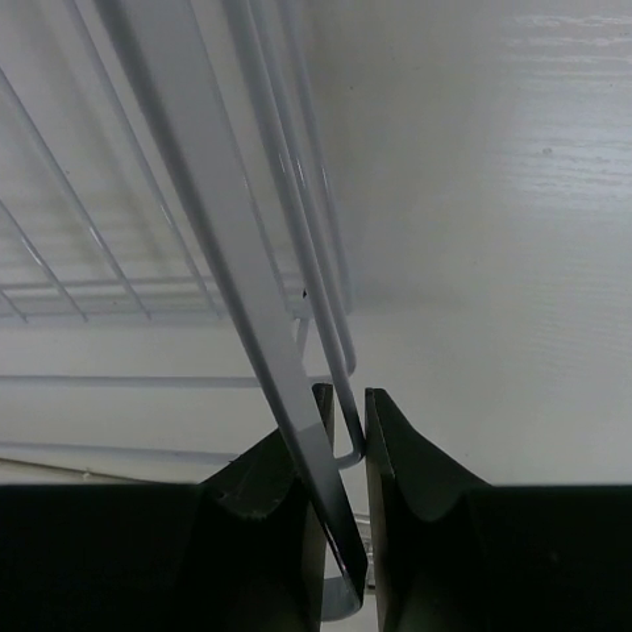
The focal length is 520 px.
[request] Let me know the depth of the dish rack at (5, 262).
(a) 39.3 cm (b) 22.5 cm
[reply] b
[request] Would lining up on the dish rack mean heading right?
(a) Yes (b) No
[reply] b
